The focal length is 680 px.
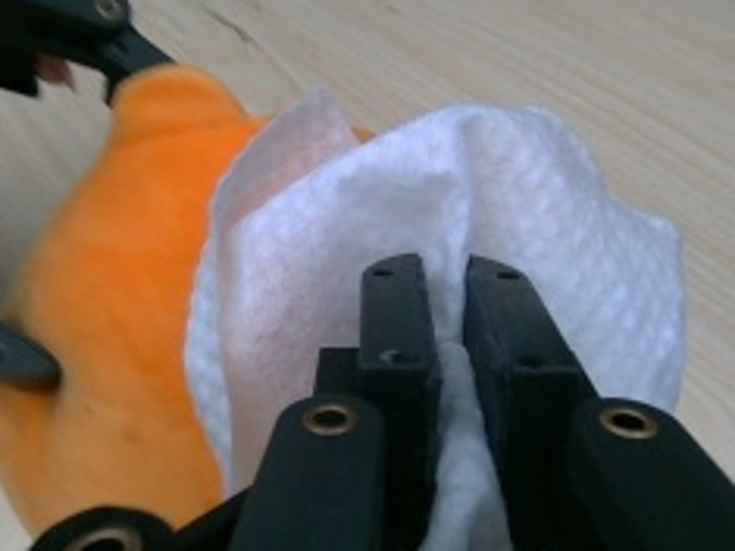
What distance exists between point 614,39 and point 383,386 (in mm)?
343

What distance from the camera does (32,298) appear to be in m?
0.140

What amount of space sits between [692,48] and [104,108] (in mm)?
303

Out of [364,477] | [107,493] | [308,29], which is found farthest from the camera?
[308,29]

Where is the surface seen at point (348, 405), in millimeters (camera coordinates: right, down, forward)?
(-2, 13, 71)

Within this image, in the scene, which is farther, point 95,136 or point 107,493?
point 95,136

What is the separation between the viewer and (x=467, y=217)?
0.115 metres

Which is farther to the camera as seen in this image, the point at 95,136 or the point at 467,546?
the point at 95,136

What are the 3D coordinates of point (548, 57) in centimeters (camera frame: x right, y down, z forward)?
(9.4, -11.3, 34.9)

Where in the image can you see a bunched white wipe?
(461, 245)

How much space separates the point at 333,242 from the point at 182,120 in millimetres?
55

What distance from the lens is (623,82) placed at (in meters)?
0.333

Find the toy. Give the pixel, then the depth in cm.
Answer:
(101, 339), 13.4 cm

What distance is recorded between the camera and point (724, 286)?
245 millimetres

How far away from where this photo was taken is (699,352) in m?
0.227

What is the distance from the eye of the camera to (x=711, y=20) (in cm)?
37.1

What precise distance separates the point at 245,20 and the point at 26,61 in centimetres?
23.2

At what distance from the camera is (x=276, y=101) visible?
33.2cm

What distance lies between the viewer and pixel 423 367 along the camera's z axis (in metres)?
0.073
